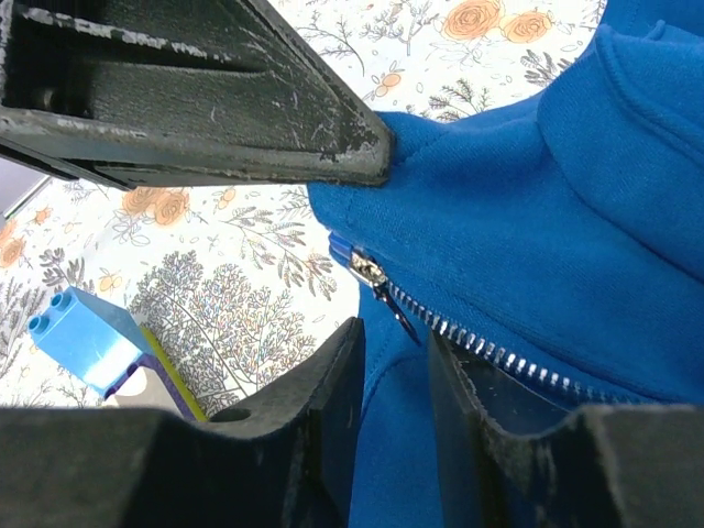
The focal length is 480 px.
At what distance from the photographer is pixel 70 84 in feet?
0.373

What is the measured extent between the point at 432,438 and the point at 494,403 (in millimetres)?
90

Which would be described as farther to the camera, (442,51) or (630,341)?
(442,51)

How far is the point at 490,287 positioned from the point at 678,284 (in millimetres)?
42

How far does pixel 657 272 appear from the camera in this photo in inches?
3.94

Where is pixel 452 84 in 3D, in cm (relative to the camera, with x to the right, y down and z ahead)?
(6.1, -10.8, 28.2)

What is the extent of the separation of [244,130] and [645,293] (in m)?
0.098

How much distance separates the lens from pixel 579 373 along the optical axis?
3.87 inches

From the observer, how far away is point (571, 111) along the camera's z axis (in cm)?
11.3

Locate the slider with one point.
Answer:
[366,267]

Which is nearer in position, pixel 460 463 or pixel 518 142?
pixel 460 463

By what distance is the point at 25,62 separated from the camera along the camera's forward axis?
0.342 ft

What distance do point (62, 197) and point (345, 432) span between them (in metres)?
0.418

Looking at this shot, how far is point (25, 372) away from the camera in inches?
13.25

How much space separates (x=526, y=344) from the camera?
101mm

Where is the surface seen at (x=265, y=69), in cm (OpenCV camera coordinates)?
(-2.0, -4.5, 11.3)

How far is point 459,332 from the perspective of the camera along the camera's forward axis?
0.346ft

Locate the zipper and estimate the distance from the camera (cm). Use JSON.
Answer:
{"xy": [499, 356], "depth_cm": 10.2}

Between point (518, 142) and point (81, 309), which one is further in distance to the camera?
point (81, 309)
